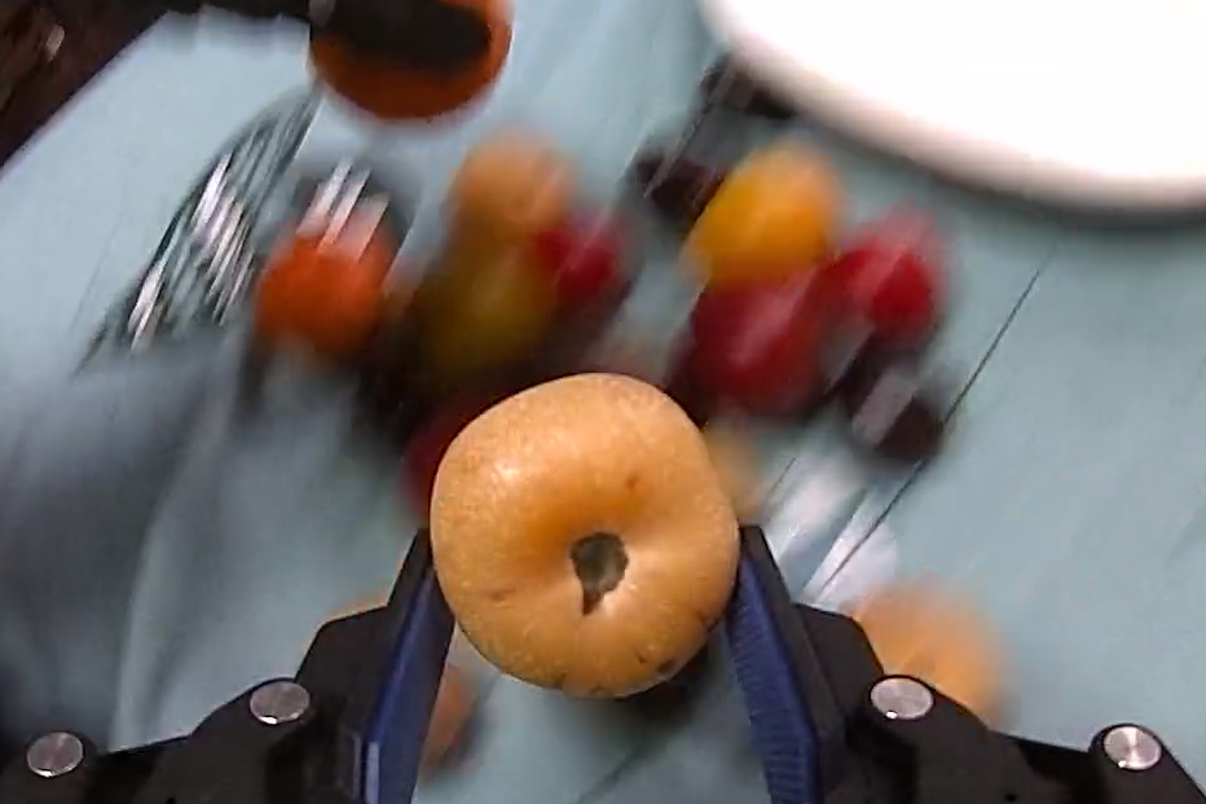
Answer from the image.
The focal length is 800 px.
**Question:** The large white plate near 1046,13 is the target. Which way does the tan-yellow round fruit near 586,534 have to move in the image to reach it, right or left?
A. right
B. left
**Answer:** A. right

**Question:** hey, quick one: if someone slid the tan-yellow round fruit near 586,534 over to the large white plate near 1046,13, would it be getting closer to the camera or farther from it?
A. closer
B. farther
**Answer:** B. farther

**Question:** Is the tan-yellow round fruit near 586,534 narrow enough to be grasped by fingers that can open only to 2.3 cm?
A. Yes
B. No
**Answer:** B. No

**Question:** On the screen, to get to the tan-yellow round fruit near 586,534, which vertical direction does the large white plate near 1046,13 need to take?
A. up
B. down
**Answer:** B. down

